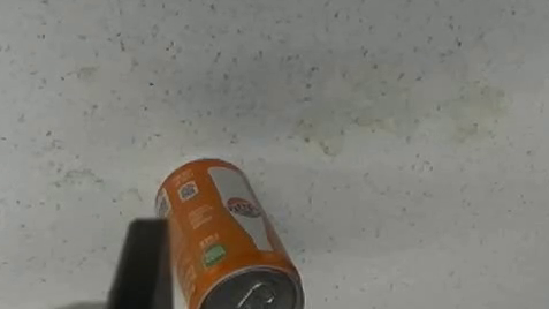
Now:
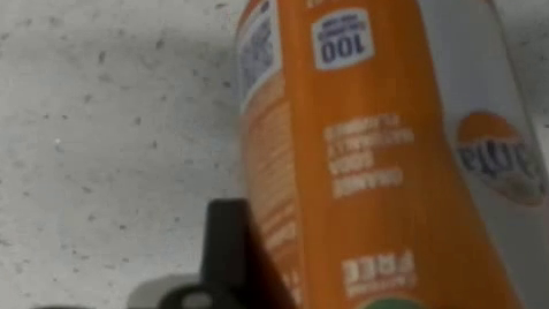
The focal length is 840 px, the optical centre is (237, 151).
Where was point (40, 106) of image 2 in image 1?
[99, 289]
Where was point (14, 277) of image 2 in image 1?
out of view
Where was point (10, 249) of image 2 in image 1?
out of view
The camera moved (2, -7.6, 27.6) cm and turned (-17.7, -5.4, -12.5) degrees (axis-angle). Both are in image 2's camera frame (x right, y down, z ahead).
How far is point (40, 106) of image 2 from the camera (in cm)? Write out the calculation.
Same point in image 1: (99, 289)
Lens distortion: small
Corrected for the turn = (99, 289) rotated by (17.7, 5.4, 12.5) degrees = (181, 5)
Shift in x = 181 - 40 = 141 px
Pixels from centre = 181 - 237 = -56 px
Depth = (focal length · move right - pixels from centre · move ahead) / shift = (840 · 2 - (-56) · 27.6) / 141 = (1680 - (-1545.6)) / 141 = 3225.6 / 141 = 22.9 cm
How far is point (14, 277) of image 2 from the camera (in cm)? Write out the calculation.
Same point in image 1: out of view, so can't triangulate
Depth ≈ 28.9 cm
